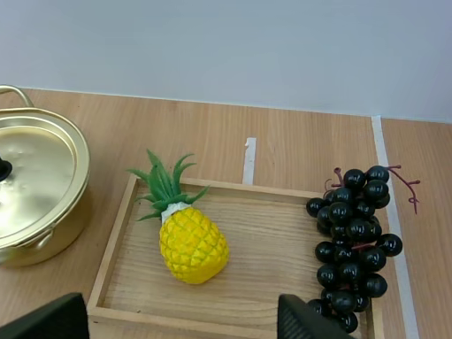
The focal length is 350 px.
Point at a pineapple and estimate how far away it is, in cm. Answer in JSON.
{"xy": [194, 248], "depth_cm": 29.1}
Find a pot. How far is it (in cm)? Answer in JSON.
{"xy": [12, 201], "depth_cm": 30.4}
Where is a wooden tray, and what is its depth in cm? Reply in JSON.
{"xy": [270, 232], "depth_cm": 36.2}
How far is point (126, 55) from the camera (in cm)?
42.5
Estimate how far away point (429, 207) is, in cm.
38.8
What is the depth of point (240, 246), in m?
0.35
